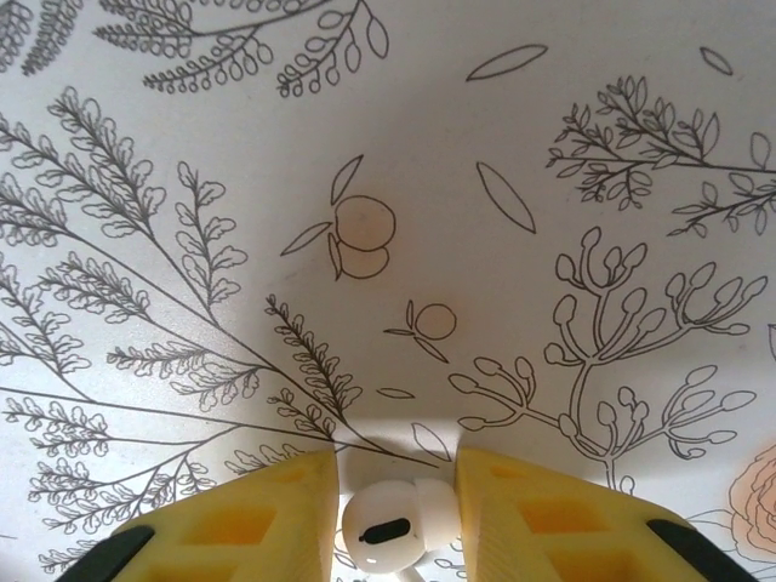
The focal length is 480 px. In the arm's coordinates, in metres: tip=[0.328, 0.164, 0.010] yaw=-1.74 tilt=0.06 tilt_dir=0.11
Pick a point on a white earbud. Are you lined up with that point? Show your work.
White earbud: at (391, 528)
Where the gripper would land: (397, 471)
Error right in the picture ≈ -0.001 m
Error up in the picture ≈ -0.005 m
Picture right, in the arm's axes = (cos(yaw), sin(yaw)) = (cos(-1.74), sin(-1.74)) = (-0.168, -0.986)
Picture up, in the arm's axes = (-sin(yaw), cos(yaw)) = (0.986, -0.168)
Move = error right × picture right + error up × picture up = -0.001 × (-0.168, -0.986) + (-0.005) × (0.986, -0.168) = (-0.005, 0.002) m
Goal = tip + move = (0.328, 0.164) + (-0.005, 0.002) = (0.323, 0.166) m
Length of the move = √((-0.005)² + 0.002²) = 0.005 m
Lined up (within 0.02 m)? 0.005 < 0.02, so yes
